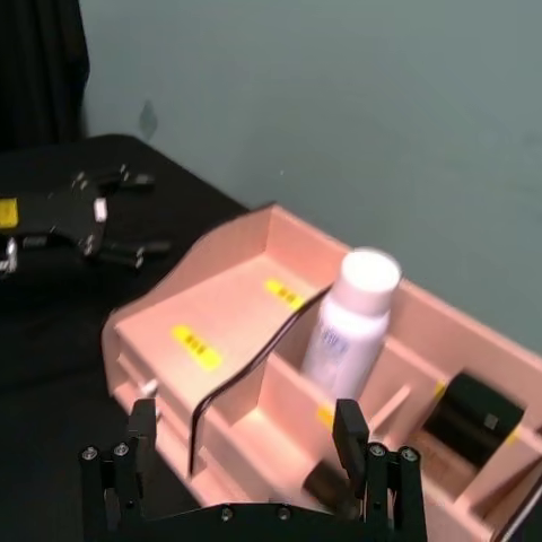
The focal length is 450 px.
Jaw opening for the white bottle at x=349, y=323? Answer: The breadth of the white bottle at x=349, y=323 is about 1.6 inches.
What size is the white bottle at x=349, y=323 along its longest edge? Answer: In the real world, the longest dimension of the white bottle at x=349, y=323 is about 4.1 inches.
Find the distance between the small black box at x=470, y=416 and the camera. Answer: The camera is separated from the small black box at x=470, y=416 by 9.5 inches.
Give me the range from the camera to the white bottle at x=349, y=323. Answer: Relative to the camera, the white bottle at x=349, y=323 sits at a depth of 10.4 inches.
